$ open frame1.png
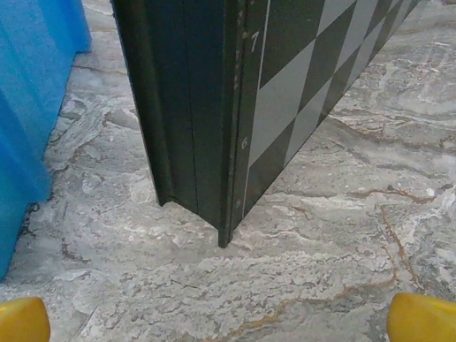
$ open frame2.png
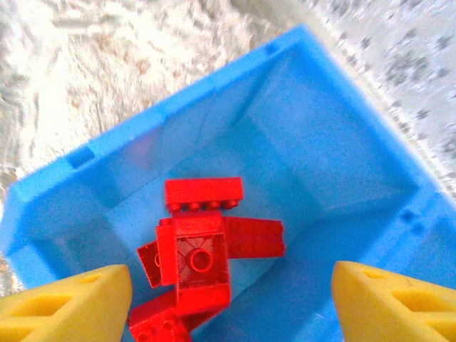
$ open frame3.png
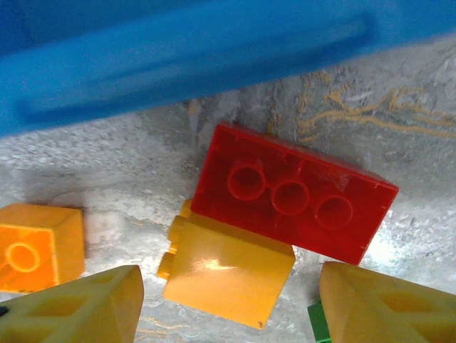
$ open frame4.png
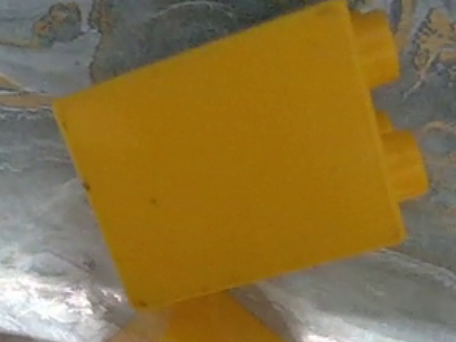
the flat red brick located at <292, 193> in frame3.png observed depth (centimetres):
9.7
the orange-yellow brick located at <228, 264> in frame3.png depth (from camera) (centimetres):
9.2
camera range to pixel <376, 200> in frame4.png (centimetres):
7.9
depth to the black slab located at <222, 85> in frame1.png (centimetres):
9.6
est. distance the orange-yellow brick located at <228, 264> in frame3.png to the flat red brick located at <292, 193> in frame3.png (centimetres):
3.3
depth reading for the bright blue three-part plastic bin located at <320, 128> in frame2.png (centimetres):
21.6
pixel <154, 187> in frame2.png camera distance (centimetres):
24.6
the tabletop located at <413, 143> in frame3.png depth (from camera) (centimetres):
10.9
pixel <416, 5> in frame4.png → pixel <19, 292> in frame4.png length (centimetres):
9.0
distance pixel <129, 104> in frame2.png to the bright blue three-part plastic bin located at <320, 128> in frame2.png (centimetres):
17.7
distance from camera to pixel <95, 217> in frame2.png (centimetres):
22.0
